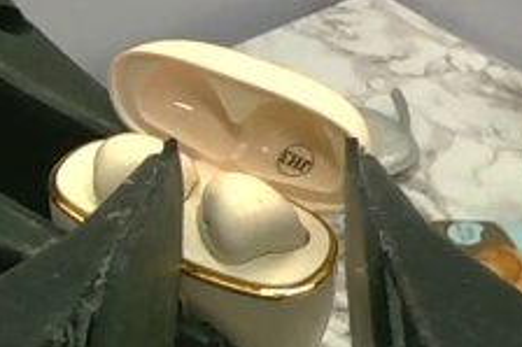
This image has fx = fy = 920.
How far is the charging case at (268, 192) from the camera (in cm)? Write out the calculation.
Real size ≈ 5.4 cm
Endpoints: (215, 46), (321, 339)
Size in pixels = √((321 − 215)² + (339 − 46)²) = 312 px
Depth = focal length × real size / size in pixels = 920 × 5.4 / 312 = 15.9 cm
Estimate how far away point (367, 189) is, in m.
0.126
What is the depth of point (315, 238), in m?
0.152
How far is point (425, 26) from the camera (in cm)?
98.1
